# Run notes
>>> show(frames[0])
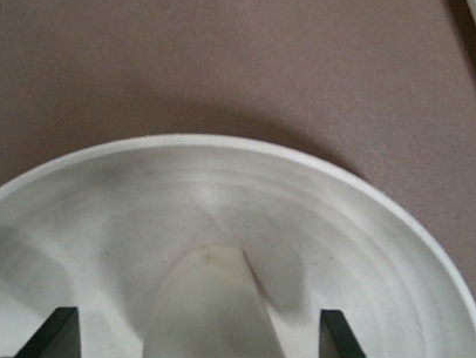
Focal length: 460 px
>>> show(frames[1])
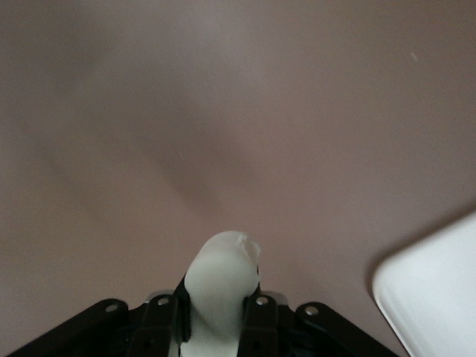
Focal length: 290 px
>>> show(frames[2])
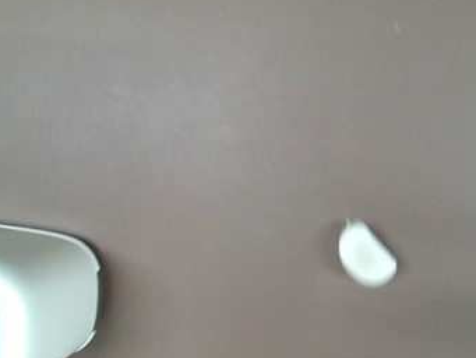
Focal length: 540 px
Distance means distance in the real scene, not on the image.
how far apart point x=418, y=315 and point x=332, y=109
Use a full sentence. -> A string stretched from point x=418, y=315 to point x=332, y=109 would measure 23.2 cm.
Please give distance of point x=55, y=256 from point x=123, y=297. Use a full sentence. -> The segment joining point x=55, y=256 and point x=123, y=297 has a length of 10.1 cm.
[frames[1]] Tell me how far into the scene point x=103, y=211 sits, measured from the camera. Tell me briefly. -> Point x=103, y=211 lies at roughly 32.8 cm from the camera.
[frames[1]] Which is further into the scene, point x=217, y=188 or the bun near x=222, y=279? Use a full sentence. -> Comparing the bun near x=222, y=279 and point x=217, y=188, the more distant object is point x=217, y=188.
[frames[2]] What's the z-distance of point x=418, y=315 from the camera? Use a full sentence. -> The estimated depth of point x=418, y=315 from the camera is 55.6 cm.
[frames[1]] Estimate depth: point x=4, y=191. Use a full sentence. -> Relative to the camera, point x=4, y=191 sits at a depth of 34.7 cm.
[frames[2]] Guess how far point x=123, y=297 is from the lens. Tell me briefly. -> The camera sees point x=123, y=297 at a depth of 61.0 cm.
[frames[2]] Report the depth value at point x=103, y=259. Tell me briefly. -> The distance between the lens and point x=103, y=259 is 61.2 cm.
